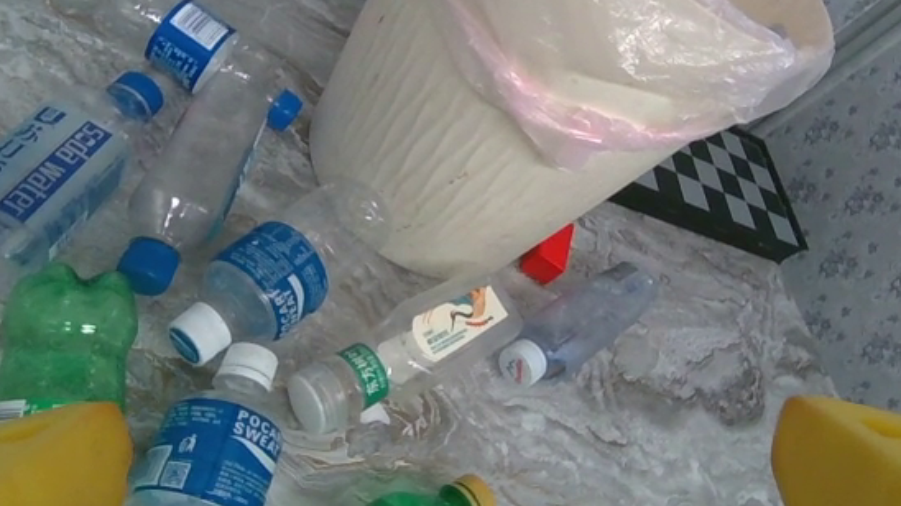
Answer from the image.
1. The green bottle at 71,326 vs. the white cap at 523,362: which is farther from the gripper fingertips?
white cap
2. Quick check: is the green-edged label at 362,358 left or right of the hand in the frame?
left
